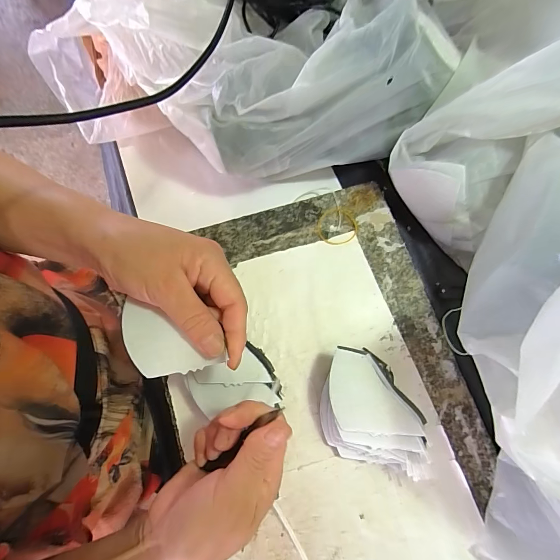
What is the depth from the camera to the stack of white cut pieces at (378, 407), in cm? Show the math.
Opposite edges: (338, 346), (424, 477)
True span parallel to the image plane: about 14.7 cm
Span in the image = sqrt((424 - 338)^2 + (477 - 346)^2) = 157 px
Focal length: about 330 px
Depth = focal length * true span / span in the image = 330 * 14.7 / 157 = 30.9 cm
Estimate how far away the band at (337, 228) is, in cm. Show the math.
Opposite edges: (316, 226), (356, 226)
True span parallel to the image plane: about 4.6 cm
Span in the image = 356 - 316 = 40 px
Depth = focal length * true span / span in the image = 330 * 4.6 / 40 = 37.9 cm
